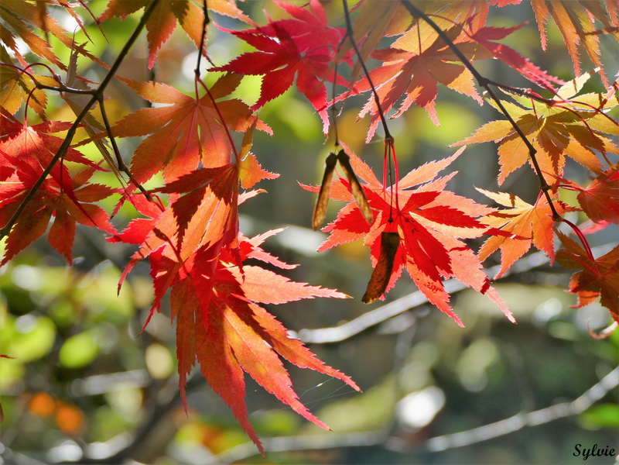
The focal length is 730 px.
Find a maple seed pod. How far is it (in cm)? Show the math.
Pixel: (323, 192)
Opposite edges: (315, 230), (333, 153)
Apparent size = √((333 - 315)² + (230 - 153)²) = 79 px
Real size ≈ 1.7 cm
Distance = focal length · real size / apparent size = 730 · 1.7 / 79 = 15.7 cm
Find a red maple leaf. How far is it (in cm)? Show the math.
Pixel: (221, 289)
Opposite edges: (175, 182), (263, 452)
Apparent size = √((263 - 175)² + (452 - 182)²) = 284 px
Real size ≈ 7.5 cm
Distance = focal length · real size / apparent size = 730 · 7.5 / 284 = 19.3 cm
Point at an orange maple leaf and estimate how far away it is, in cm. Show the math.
Pixel: (183, 128)
Opposite edges: (115, 134), (250, 111)
Apparent size = √((250 - 115)² + (134 - 111)²) = 137 px
Real size ≈ 3.7 cm
Distance = focal length · real size / apparent size = 730 · 3.7 / 137 = 19.7 cm
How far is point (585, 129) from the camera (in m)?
0.209
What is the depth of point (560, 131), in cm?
21.2
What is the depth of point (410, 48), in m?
0.202
